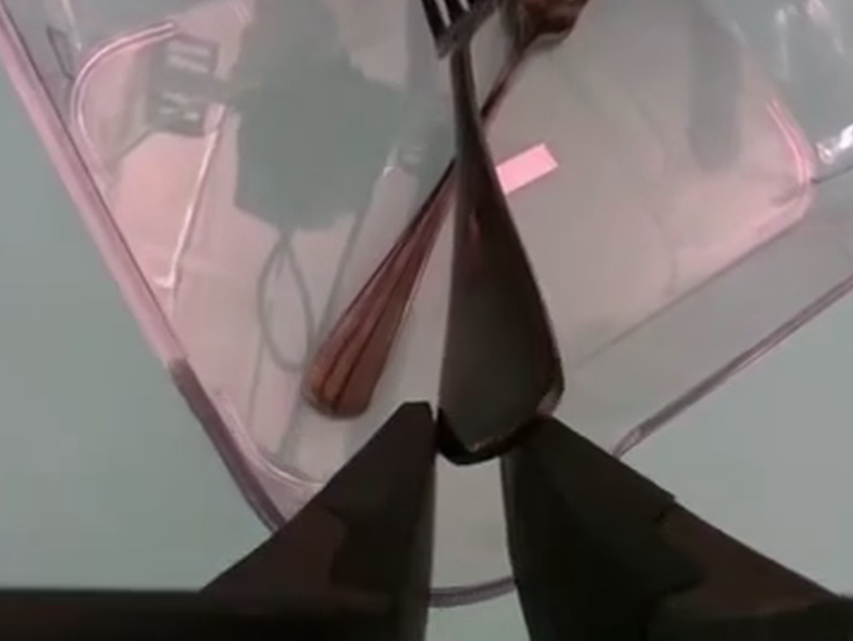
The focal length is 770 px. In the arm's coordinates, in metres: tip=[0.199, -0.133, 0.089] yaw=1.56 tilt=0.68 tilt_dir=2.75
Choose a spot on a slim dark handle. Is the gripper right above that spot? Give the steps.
Slim dark handle: at (344, 372)
Spot straight below the gripper: (321, 470)
Error right in the picture ≈ 0.005 m
Error up in the picture ≈ 0.026 m
Picture right, in the arm's axes = (cos(yaw), sin(yaw)) = (cos(1.56), sin(1.56)) = (0.011, 1.000)
Picture up, in the arm's axes = (-sin(yaw), cos(yaw)) = (-1.000, 0.011)
Move = error right × picture right + error up × picture up = 0.005 × (0.011, 1.000) + 0.026 × (-1.000, 0.011) = (-0.026, 0.005) m
New position = tip + move = (0.199, -0.133) + (-0.026, 0.005) = (0.173, -0.128) m
Length of the move = √((-0.026)² + 0.005²) = 0.026 m
Lined up (within 0.02 m)? 0.026 ≥ 0.02, so no
